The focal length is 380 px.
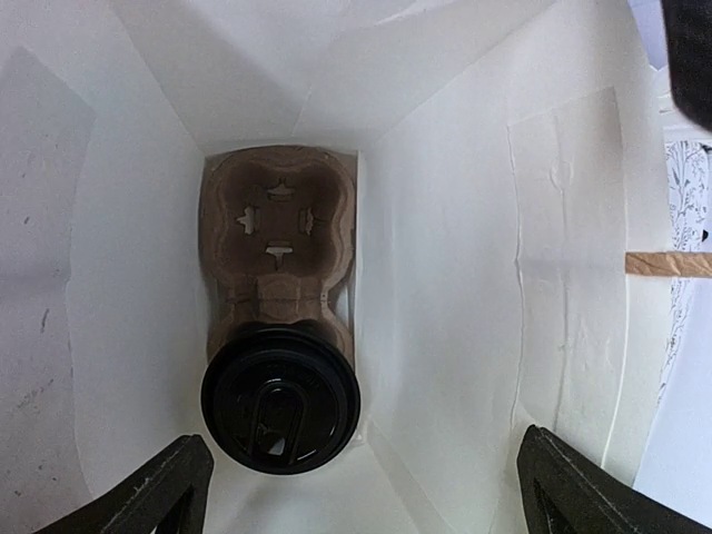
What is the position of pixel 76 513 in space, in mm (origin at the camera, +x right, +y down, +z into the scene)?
(-57, 50, 50)

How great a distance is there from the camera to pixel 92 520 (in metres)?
0.050

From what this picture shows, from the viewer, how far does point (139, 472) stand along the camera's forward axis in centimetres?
6.9

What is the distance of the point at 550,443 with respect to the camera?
0.264ft

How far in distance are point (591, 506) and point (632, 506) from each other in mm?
10

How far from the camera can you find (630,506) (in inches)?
1.94

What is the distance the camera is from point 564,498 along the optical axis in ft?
0.231

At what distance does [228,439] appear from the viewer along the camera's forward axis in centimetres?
17.5

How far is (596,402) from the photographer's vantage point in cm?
7.4

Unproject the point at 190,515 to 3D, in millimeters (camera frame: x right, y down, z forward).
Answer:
(-46, 69, 82)

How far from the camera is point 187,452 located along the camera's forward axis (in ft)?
0.287

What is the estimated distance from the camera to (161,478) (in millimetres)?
72

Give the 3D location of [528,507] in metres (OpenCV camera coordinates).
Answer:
(0.050, 0.071, 0.087)
